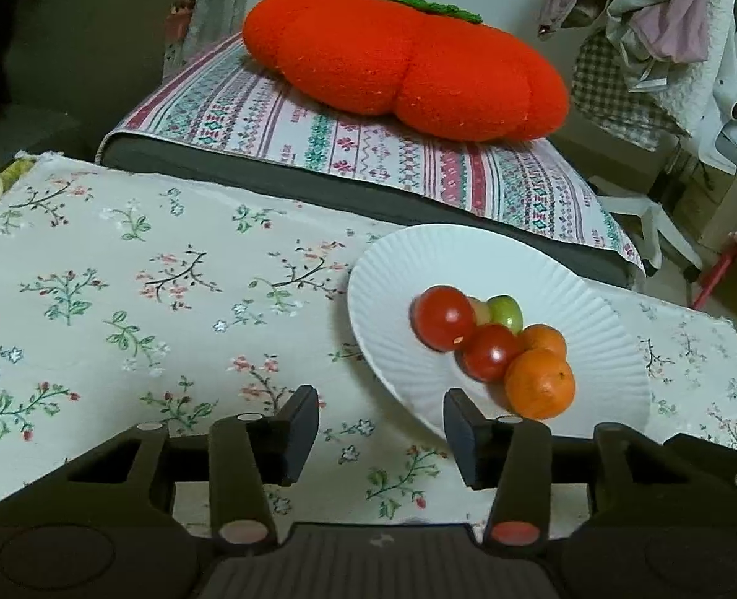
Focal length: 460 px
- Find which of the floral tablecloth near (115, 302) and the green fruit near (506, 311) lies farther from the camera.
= green fruit
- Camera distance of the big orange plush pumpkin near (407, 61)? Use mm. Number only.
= 354
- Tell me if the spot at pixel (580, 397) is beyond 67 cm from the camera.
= no
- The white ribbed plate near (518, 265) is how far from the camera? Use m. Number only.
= 0.35
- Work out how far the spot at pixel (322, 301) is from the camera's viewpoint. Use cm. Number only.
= 31
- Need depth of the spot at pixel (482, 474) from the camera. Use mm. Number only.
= 105
